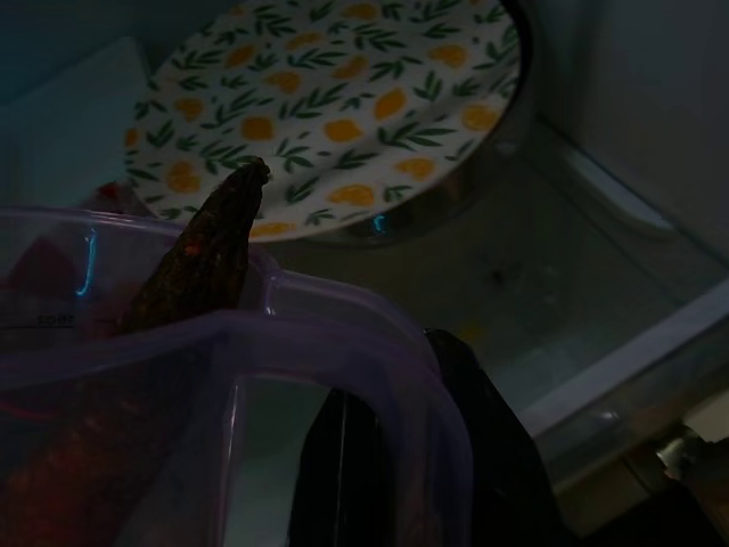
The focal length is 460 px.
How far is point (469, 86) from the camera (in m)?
0.19
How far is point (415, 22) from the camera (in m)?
0.22
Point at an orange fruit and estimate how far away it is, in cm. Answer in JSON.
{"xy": [355, 194], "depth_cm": 17.8}
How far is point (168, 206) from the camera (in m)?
0.20
